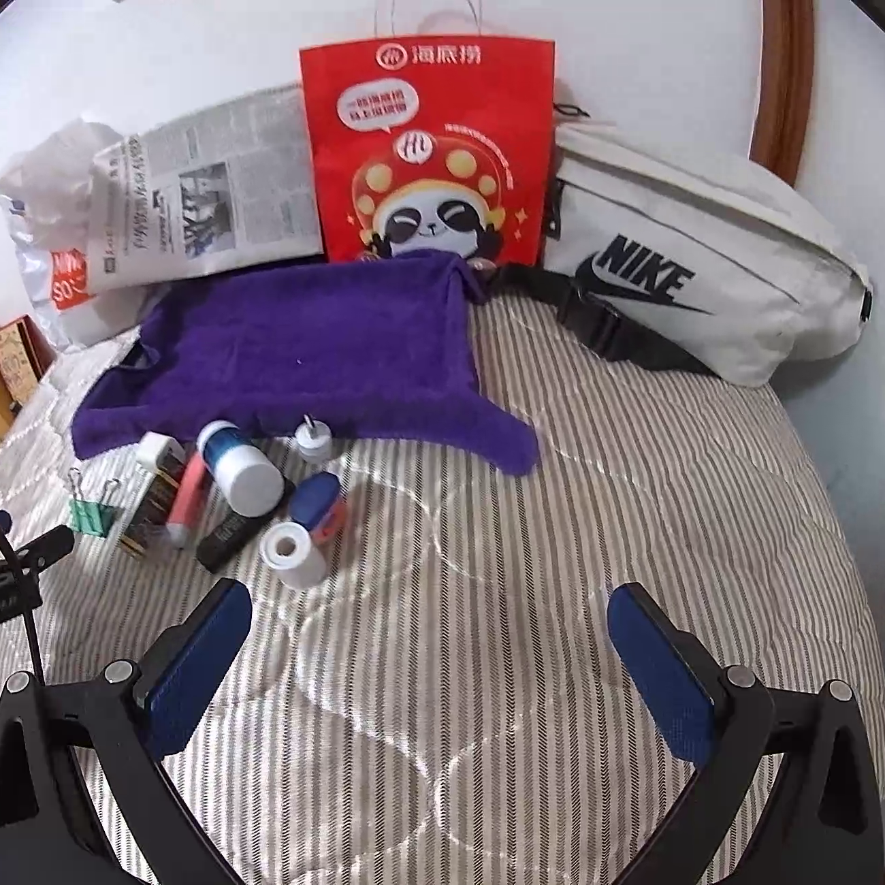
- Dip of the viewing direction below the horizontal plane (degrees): 49°
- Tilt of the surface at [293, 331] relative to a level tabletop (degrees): 1°
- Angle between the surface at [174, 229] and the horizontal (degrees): 62°
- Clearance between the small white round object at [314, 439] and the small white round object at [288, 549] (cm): 6.1 cm
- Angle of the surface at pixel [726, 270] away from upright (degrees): 11°
